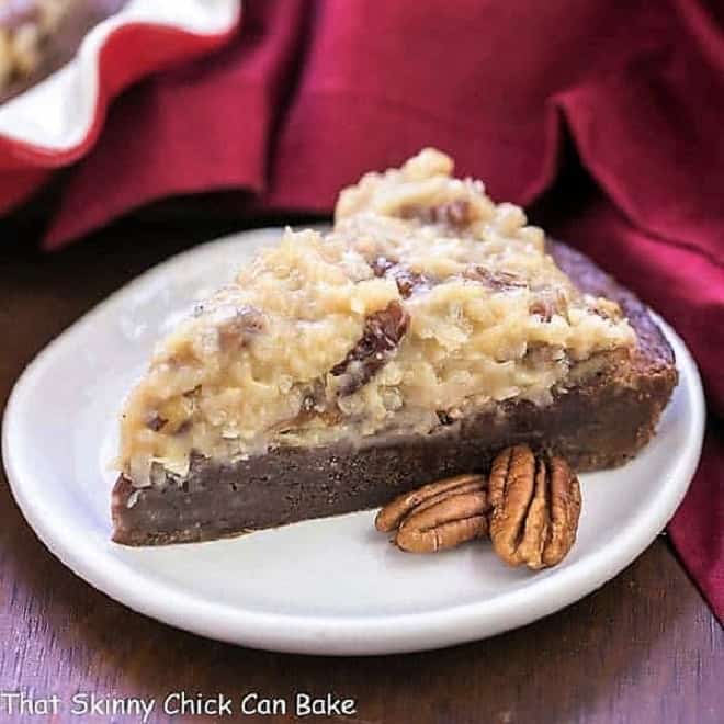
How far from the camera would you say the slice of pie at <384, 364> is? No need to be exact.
0.47 m from the camera.

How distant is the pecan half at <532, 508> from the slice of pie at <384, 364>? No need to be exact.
It comes to 0.04 m.

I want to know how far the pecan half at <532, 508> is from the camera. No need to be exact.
Maybe 0.46 m.

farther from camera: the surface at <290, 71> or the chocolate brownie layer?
The surface at <290, 71> is the farther one.

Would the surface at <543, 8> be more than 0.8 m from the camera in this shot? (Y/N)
N.

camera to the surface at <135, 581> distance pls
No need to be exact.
The surface at <135, 581> sits about 0.45 m away.

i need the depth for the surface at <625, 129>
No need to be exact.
0.56 m or so.

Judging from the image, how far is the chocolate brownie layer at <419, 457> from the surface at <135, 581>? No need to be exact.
It comes to 0.07 m.

